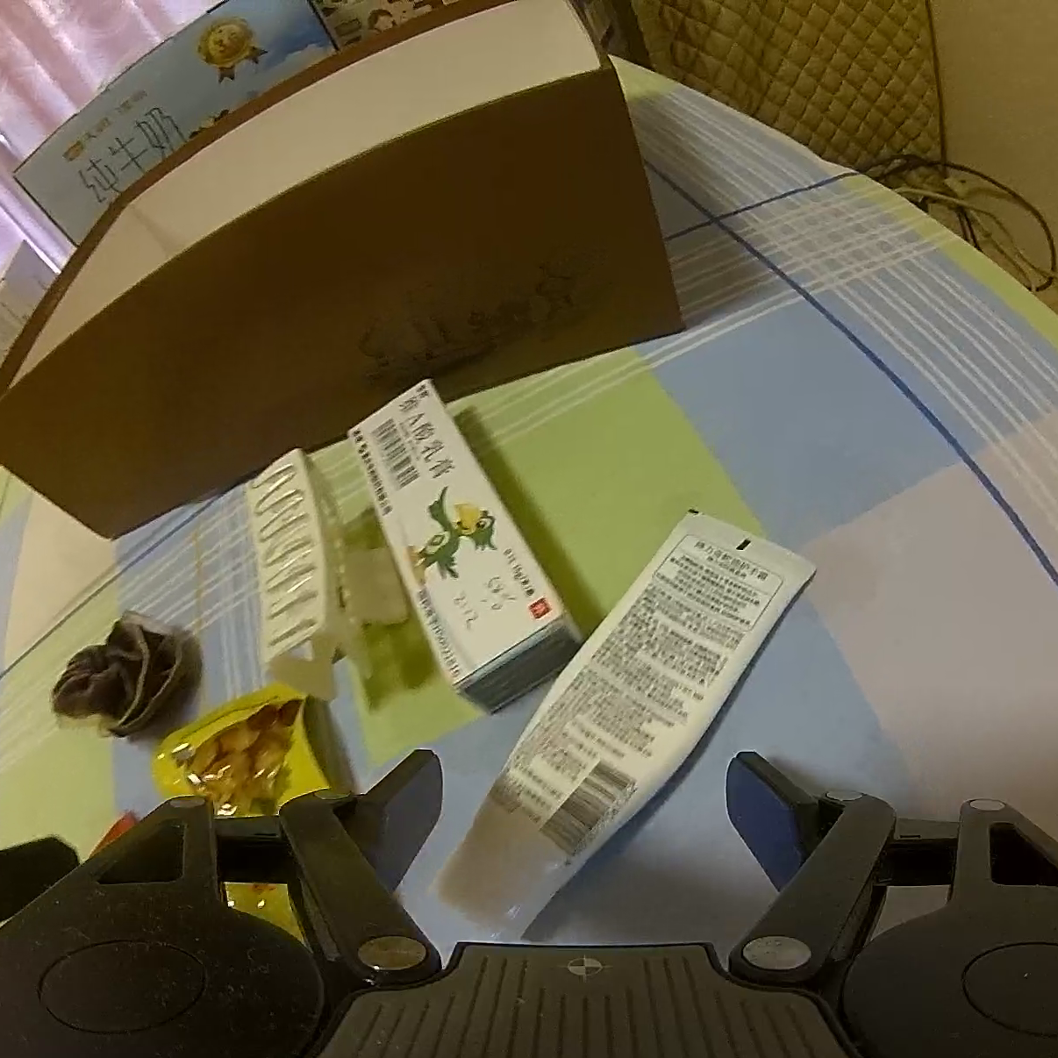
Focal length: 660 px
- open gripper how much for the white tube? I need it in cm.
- 4.1 centimetres
